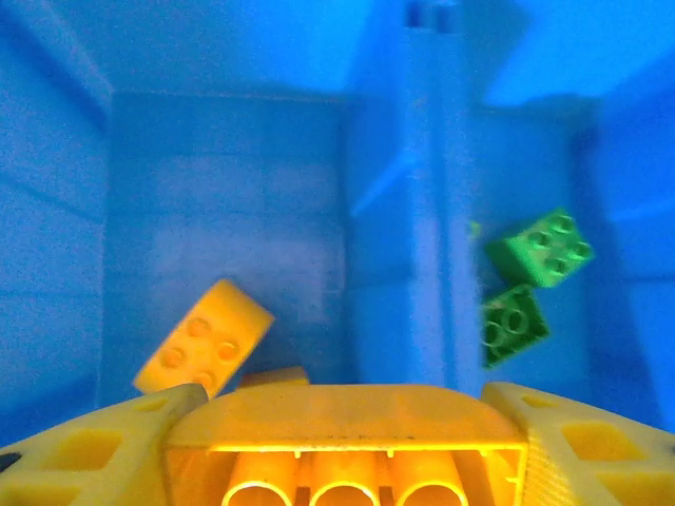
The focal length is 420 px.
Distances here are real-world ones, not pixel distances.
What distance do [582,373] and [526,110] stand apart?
0.540 feet

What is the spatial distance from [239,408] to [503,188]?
0.228 m

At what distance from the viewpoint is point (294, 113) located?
23.7 centimetres

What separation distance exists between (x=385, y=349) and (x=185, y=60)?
0.536 ft

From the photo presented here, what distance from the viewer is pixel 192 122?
0.227 meters

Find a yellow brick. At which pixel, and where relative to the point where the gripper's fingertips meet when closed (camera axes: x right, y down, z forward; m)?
(348, 428), offset (0.000, -0.006, -0.027)

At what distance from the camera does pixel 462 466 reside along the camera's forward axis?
7.6cm

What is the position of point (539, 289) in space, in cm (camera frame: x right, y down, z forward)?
(12.3, 2.3, 25.2)

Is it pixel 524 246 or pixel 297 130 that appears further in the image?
pixel 297 130

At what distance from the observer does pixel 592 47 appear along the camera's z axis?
0.194m

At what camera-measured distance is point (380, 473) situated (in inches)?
2.84

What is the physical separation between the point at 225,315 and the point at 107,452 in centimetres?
11.5

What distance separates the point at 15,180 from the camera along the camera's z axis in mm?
145

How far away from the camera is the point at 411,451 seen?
72mm

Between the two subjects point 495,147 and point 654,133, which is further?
point 495,147

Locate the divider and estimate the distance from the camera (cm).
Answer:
[423, 211], 12.8 cm

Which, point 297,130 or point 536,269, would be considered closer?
point 536,269

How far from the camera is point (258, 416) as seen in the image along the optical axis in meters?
0.072

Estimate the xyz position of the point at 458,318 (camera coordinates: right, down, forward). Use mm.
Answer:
(37, 20, 127)
